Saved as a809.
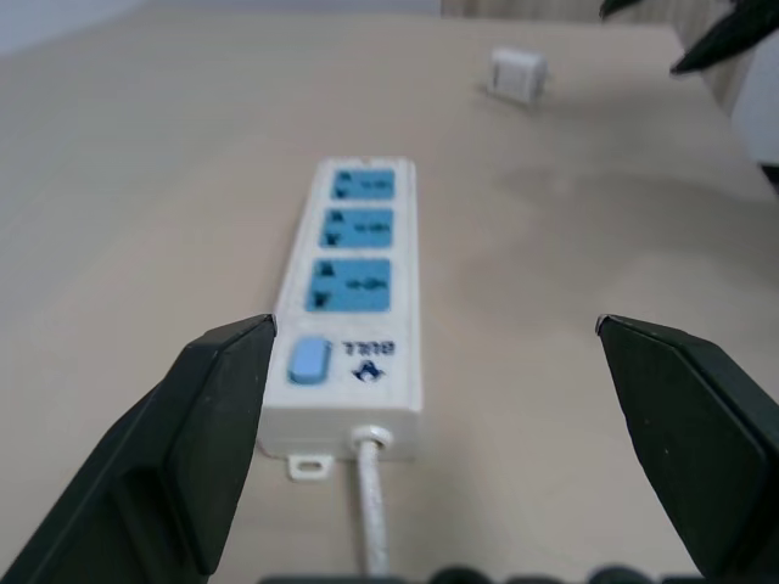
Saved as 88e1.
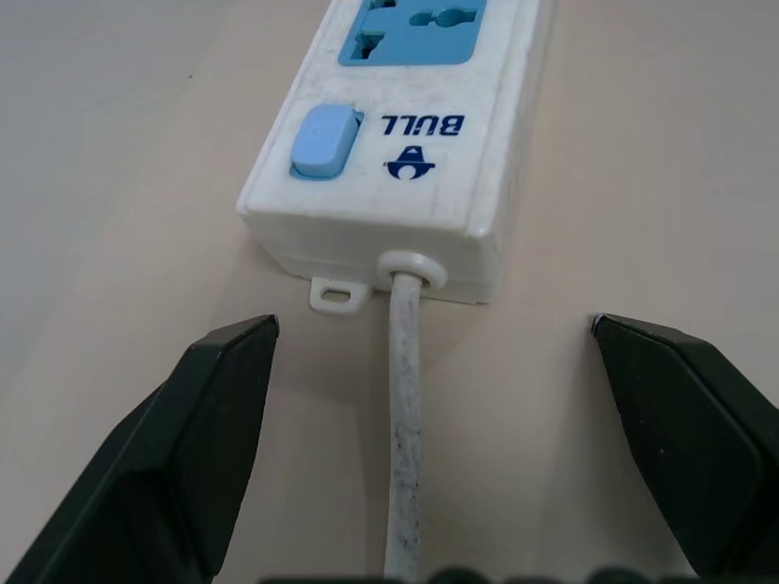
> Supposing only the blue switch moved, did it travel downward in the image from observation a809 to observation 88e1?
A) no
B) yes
A
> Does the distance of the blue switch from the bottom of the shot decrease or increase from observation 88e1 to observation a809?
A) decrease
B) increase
A
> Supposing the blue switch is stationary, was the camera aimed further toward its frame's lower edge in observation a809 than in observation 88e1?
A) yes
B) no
B
